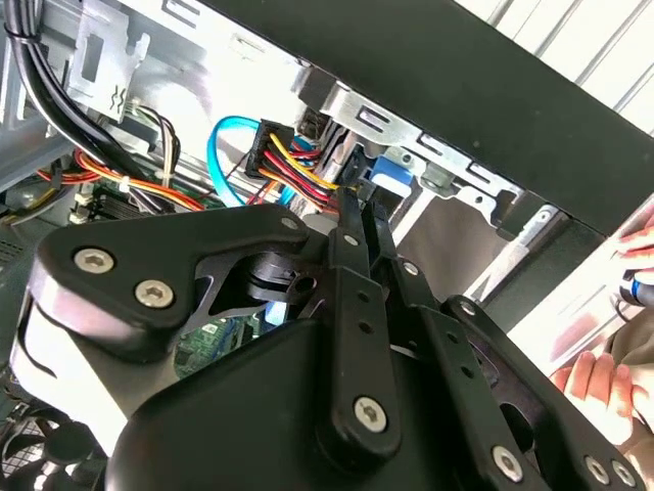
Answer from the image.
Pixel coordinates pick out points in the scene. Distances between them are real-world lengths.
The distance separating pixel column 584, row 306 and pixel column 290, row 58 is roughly 39.6 cm.
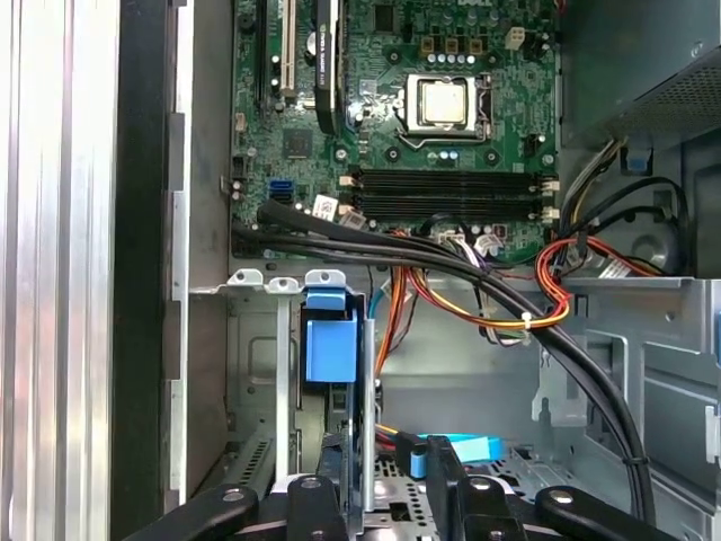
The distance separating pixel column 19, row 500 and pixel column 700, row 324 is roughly 45.9 cm.
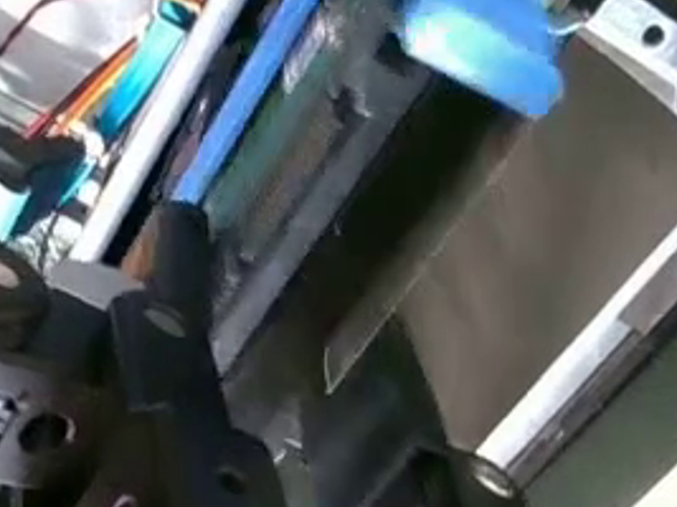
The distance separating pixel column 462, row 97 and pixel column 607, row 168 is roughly 11.1 cm.
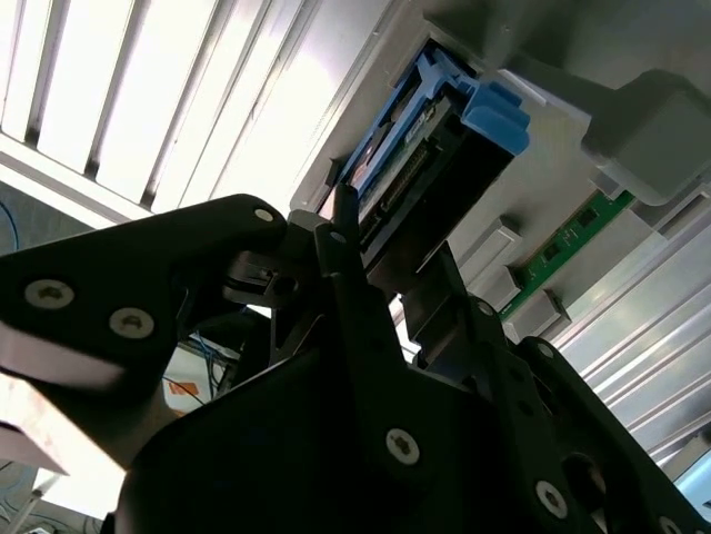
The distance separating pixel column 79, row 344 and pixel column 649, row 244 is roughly 33.0 cm.
